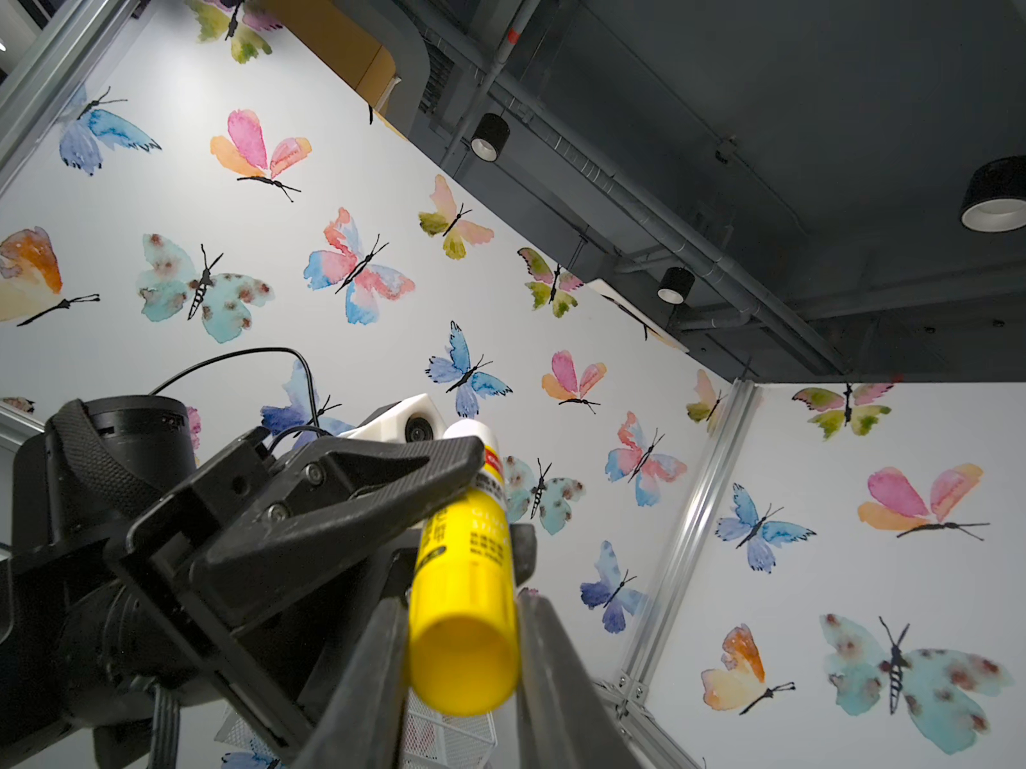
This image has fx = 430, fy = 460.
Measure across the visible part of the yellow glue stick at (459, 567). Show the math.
Physical size ≈ 2.1 cm
Edge pixels: (415, 571), (511, 564)
Size in the image = √((511 − 415)² + (571 − 564)²) = 96 px
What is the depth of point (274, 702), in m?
0.12
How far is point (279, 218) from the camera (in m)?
0.57
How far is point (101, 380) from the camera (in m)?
0.50
